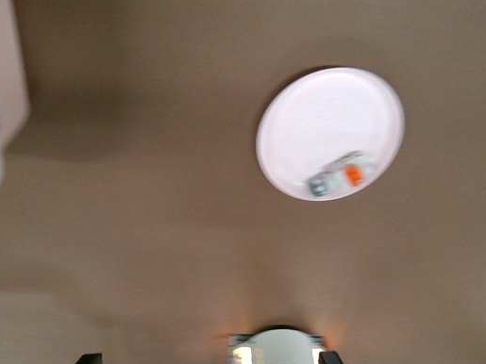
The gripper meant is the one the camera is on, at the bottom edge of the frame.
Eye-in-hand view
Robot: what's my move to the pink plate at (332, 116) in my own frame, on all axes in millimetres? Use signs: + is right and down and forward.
[140, -164, 326]
